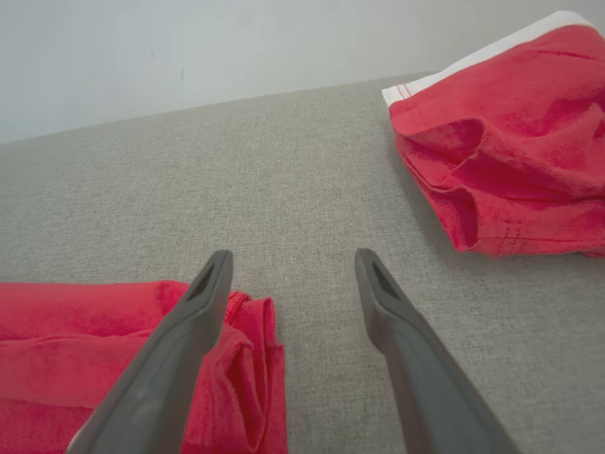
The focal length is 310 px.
1. What's the distance to pixel <77, 231> from the camera position in inches?
It's 8 inches away.
2. Pixel <450, 320> and pixel <531, 40>: which is further from the camera?
It's pixel <531, 40>.
3. depth of pixel <529, 248>
Use inches.
That's 5 inches.
4. Say the depth of pixel <544, 274>. Use inches.
Looks like 6 inches.
5. What distance is pixel <360, 379> from the camera at in inches?
Pixel <360, 379> sits about 5 inches away.
6. Please compute the straight-line distance between pixel <529, 248> and pixel <360, 379>. Use inches.
Around 3 inches.
